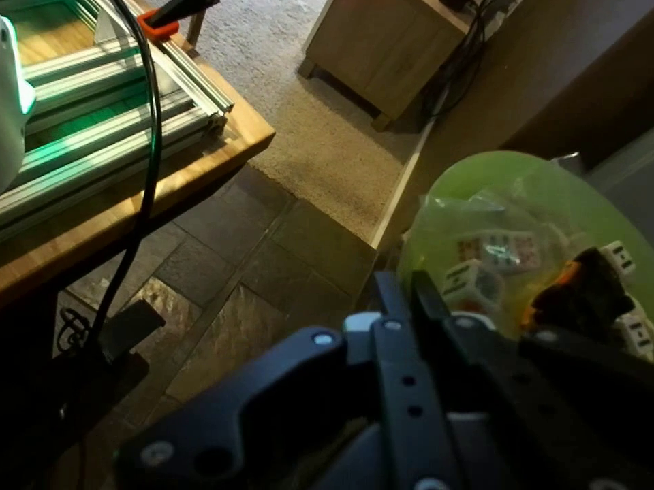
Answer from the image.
* **estimated depth of the plate seen at <500, 165>:** 0.22 m
* **estimated depth of the spot at <231, 399>:** 0.10 m
* **estimated depth of the spot at <355, 43>:** 1.70 m
